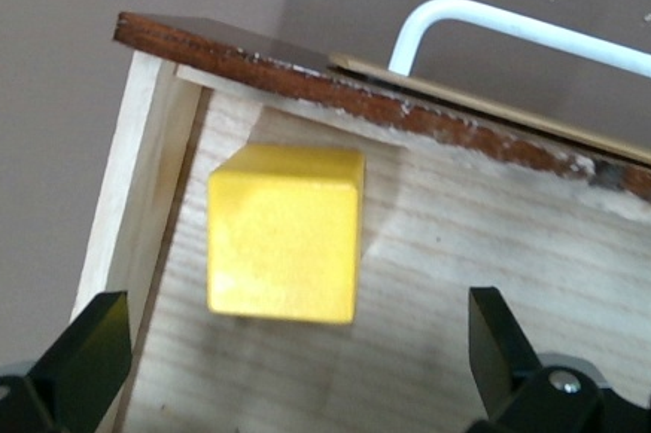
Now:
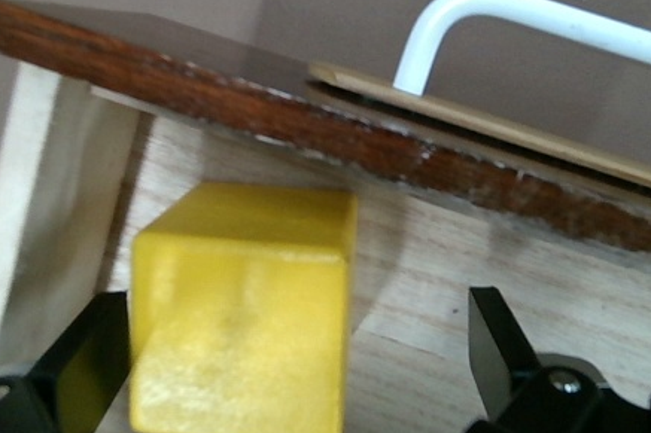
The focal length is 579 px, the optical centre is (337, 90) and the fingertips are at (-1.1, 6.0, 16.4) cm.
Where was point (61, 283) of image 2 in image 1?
[148, 216]
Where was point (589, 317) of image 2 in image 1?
[538, 243]
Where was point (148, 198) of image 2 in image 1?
[206, 157]
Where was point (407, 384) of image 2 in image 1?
[402, 296]
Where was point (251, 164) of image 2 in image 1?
[284, 130]
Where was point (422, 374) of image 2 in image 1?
[414, 288]
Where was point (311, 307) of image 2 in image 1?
[332, 221]
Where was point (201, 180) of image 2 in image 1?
[247, 143]
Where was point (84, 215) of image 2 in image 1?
[164, 167]
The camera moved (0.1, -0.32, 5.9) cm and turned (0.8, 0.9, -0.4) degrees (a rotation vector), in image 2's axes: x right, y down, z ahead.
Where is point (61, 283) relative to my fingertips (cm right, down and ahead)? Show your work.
Match in image 1: (148, 216)
Lens distortion: small
With the camera's turn undone = (148, 216) rotated by (-0.8, -0.9, 0.4) degrees = (136, 224)
Parallax in x = 136 - 61 = 75 px
Pixels from centre = 136 - 337 = -201 px
Depth = (focal length × move right - pixels from centre × move ahead) / parallax = (579 × 0.1 - (-201) × 5.9) / 75 = (57.9 - (-1185.9)) / 75 = 1243.8 / 75 = 16.6 cm
Right of the camera = (x - centre x) × depth / focal length = (61 - 337) × 16.6 / 579 = -7.9 cm
Down from the camera = (y - centre y) × depth / focal length = (283 - 90) × 16.6 / 579 = 5.5 cm
Offset = (right, down, depth) - fingertips = (-7.9, 5.5, 16.6) - (-1.1, 6.0, 16.4) = (-6.8, -0.5, 0.2) cm
Between the fingers? no
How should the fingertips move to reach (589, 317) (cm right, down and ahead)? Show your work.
Match in image 1: (538, 243)
Lens distortion: small
With the camera's turn undone = (538, 243) rotated by (-0.8, -0.9, 0.4) degrees = (528, 252)
Parallax in y = 252 - 317 = -65 px
Pixels from centre = 252 - 90 = 162 px
Depth = (focal length × move down - pixels from centre × move ahead) / parallax = (579 × (-0.32) - 162 × 5.9) / (-65) = (-185.28 - 955.8) / (-65) = -1141.08 / (-65) = 17.6 cm
Right of the camera ≈ 7.7 cm
Down from the camera ≈ 7.0 cm
Offset = (right, down, depth) - fingertips = (7.7, 7.0, 17.6) - (-1.1, 6.0, 16.4) = (8.8, 1.0, 1.2) cm
Between the fingers? no
